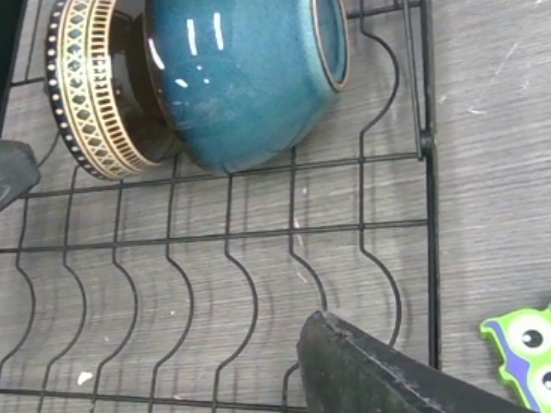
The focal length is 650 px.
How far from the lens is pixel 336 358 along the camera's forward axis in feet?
0.417

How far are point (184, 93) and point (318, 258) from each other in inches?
4.79

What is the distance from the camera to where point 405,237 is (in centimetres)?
34.8

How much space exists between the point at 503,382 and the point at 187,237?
0.557ft

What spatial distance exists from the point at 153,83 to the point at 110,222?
143 mm

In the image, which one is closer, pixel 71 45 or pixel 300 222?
pixel 71 45

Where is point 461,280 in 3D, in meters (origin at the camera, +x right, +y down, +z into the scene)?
(0.088, 0.037, 0.339)

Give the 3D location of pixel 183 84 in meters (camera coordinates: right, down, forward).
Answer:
(-0.041, -0.053, 0.286)

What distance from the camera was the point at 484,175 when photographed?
0.356 meters

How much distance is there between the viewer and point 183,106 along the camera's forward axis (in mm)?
289

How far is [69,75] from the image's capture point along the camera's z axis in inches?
12.14

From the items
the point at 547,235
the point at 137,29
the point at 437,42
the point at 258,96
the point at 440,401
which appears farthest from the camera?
the point at 437,42

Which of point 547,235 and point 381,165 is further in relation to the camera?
point 381,165

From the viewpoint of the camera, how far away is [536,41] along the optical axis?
375mm

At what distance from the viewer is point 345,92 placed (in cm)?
39.0

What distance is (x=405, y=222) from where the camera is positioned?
0.330 m

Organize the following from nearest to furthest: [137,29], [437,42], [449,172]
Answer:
[137,29] → [449,172] → [437,42]

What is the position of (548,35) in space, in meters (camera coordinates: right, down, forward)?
(0.136, -0.087, 0.375)

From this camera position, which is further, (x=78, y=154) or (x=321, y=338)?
(x=78, y=154)

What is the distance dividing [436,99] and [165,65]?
162 millimetres

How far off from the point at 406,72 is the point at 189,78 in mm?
148

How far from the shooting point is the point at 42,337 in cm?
38.7

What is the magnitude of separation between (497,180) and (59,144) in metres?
0.277
